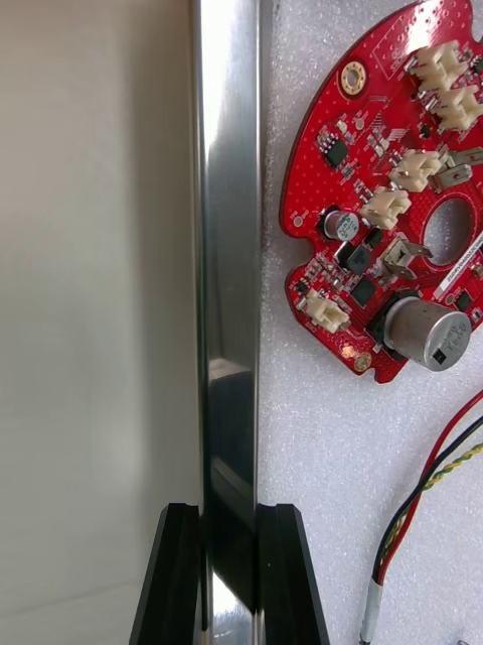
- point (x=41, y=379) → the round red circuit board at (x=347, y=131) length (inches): 4.3
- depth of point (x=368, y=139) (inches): 4.5
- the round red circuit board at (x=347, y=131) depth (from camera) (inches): 4.4
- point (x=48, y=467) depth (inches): 4.5
